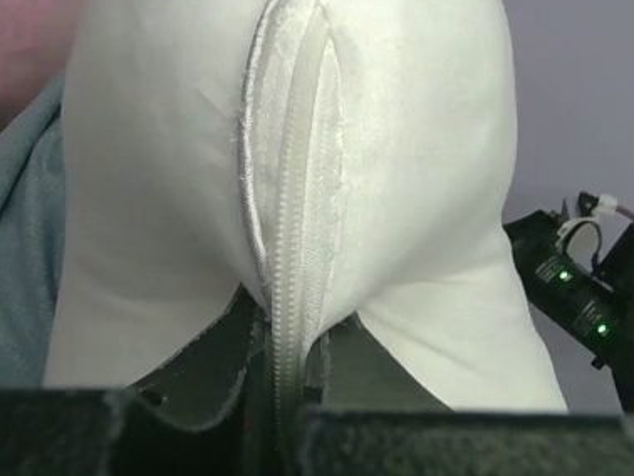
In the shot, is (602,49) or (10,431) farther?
(602,49)

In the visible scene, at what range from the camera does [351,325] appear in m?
0.106

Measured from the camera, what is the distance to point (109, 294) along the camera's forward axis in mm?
148

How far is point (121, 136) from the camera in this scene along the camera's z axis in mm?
125

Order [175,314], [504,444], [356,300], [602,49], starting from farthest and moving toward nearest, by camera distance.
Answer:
[602,49] → [175,314] → [356,300] → [504,444]

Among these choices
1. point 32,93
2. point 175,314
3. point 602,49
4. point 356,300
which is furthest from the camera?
point 602,49

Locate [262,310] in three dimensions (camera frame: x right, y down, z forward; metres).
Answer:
(-0.009, 0.012, 0.113)

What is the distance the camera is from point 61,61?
1.784 ft

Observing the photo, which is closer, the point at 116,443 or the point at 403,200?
the point at 116,443

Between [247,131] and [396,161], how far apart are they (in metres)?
0.027

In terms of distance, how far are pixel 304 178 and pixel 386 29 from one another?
36 mm

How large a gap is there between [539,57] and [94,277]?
0.844 metres

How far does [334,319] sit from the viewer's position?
0.107 metres

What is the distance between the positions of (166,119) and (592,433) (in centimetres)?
9.8

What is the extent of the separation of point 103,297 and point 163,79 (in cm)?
5.7

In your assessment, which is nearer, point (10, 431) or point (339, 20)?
point (10, 431)

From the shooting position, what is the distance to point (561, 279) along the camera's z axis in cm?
62.0

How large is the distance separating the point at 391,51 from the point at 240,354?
0.204ft

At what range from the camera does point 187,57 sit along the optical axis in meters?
0.114

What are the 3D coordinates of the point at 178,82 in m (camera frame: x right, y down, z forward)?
(-0.024, -0.027, 0.115)

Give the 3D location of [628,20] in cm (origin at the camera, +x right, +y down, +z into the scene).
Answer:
(38.6, -26.9, 78.7)

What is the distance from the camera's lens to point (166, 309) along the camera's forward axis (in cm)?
13.8

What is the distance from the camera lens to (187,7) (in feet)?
0.382
